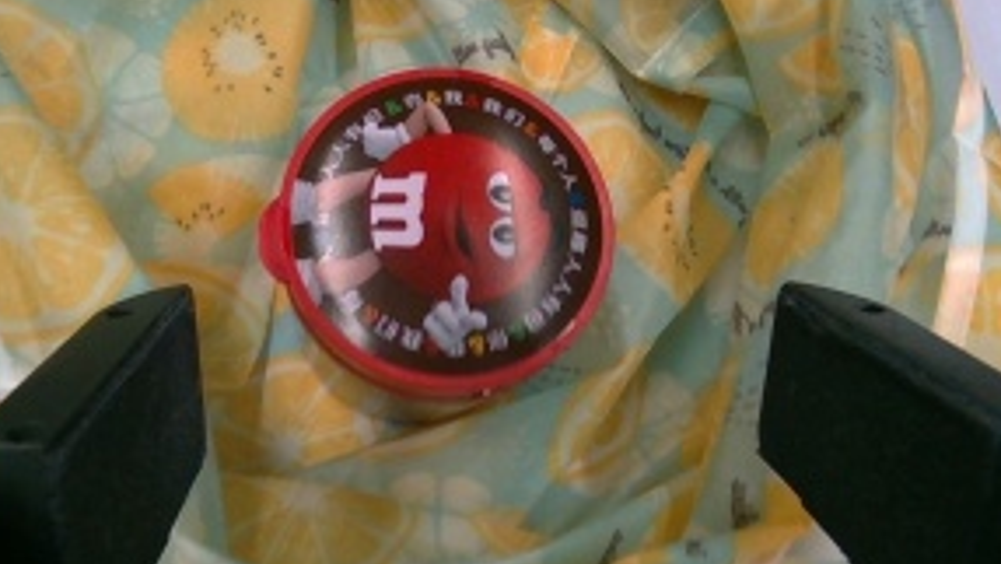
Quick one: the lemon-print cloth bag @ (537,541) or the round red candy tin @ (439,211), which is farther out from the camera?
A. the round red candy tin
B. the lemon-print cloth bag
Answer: B. the lemon-print cloth bag
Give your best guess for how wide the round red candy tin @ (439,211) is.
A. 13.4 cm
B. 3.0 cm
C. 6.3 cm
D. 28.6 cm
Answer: C. 6.3 cm
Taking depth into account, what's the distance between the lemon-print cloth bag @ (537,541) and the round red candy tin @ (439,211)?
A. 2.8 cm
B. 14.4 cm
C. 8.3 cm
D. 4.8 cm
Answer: C. 8.3 cm
